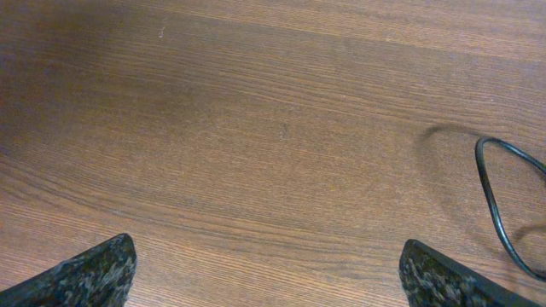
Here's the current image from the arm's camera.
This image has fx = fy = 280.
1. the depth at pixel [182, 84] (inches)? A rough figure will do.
13 inches
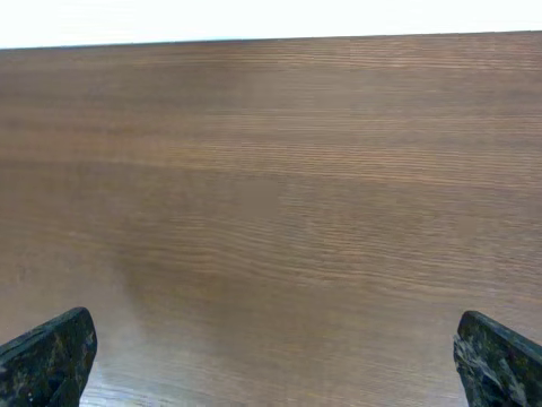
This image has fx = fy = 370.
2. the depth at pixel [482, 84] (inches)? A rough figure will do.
13 inches
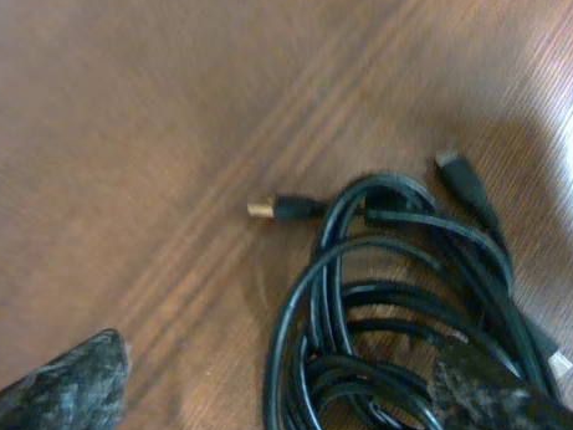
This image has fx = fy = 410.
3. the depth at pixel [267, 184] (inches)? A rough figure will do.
8 inches
